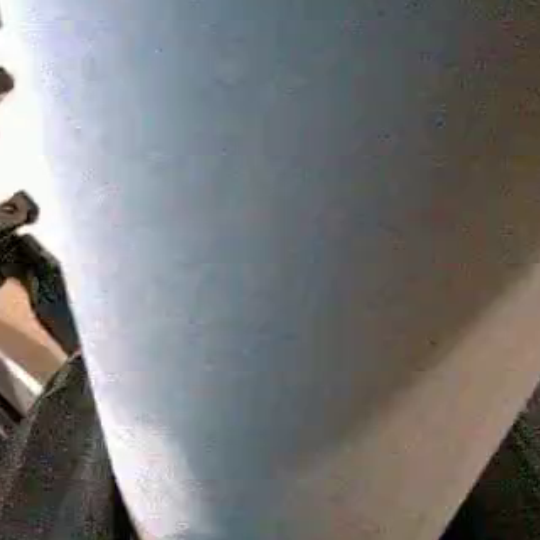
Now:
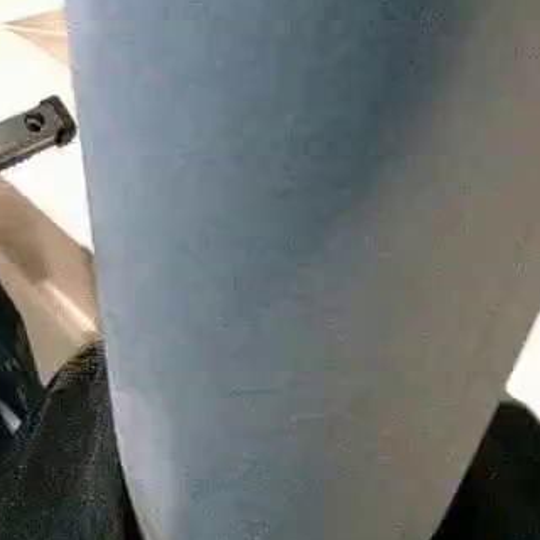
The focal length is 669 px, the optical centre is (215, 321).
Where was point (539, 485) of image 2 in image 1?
on the gripper
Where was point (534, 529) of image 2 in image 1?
on the gripper
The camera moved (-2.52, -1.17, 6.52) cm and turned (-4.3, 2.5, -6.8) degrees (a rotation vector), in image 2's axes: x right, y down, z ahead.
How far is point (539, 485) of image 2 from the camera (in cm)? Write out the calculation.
Same point in image 1: it moves with the camera, so can't triangulate
Depth ≈ 7.0 cm
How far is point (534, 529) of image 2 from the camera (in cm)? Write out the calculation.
Same point in image 1: it moves with the camera, so can't triangulate
Depth ≈ 6.6 cm
